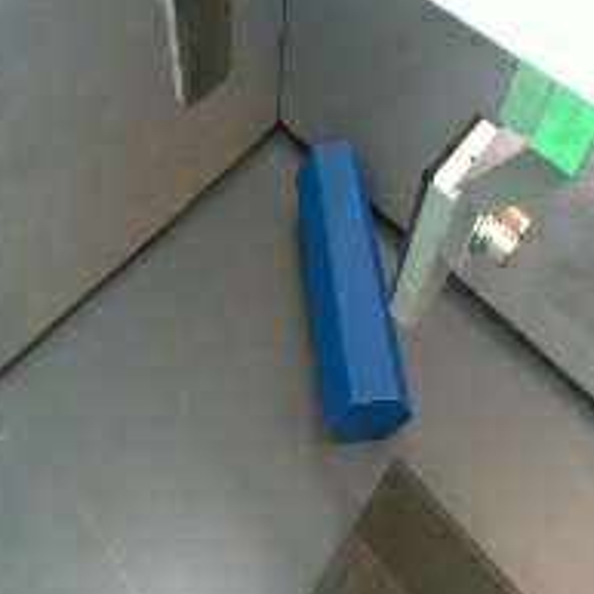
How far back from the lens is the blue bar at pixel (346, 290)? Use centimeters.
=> 29.1 centimeters
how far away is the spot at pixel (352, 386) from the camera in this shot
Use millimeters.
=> 266 millimeters
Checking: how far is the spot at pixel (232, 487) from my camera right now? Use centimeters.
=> 28.4 centimeters
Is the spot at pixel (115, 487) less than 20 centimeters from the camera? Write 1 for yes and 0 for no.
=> 0
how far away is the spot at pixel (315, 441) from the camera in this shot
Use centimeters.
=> 29.9 centimeters
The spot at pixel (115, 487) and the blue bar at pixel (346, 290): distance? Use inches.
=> 6.4 inches
